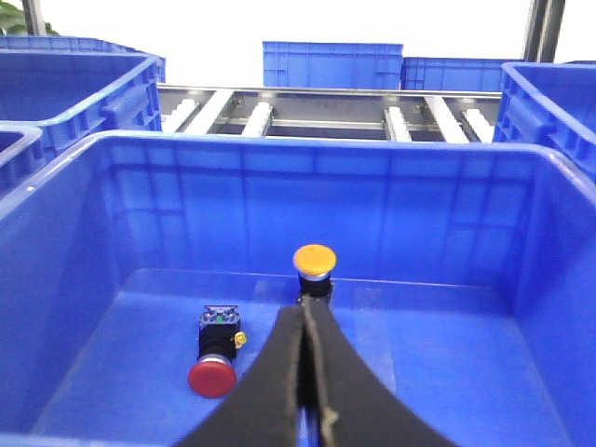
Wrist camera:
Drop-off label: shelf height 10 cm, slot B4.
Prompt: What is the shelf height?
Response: The shelf height is 10 cm.

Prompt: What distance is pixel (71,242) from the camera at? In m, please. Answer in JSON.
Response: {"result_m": 0.383}

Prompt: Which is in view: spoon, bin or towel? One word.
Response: Bin

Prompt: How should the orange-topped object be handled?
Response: Grip it gently by its sides and lift it straight up.

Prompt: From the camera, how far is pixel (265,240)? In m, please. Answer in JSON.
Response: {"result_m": 0.469}

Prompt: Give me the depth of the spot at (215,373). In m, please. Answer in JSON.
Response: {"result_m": 0.350}

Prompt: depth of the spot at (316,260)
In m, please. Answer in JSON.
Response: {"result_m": 0.395}

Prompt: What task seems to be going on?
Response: Picking up small objects

